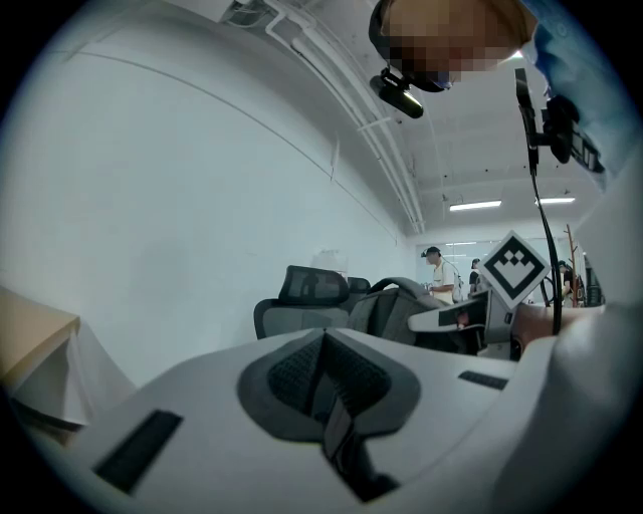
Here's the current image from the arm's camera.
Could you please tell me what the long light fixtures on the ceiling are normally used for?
Lighting the room
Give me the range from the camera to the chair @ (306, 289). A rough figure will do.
0.6 m.
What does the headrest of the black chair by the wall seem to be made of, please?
It seems to be made of dark mesh with a plastic frame.
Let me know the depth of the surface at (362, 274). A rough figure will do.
1.8 m.
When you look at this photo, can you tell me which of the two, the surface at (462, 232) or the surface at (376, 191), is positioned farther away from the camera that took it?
The surface at (462, 232).
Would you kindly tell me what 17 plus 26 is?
43
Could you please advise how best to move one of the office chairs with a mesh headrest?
Push it gently by its backrest
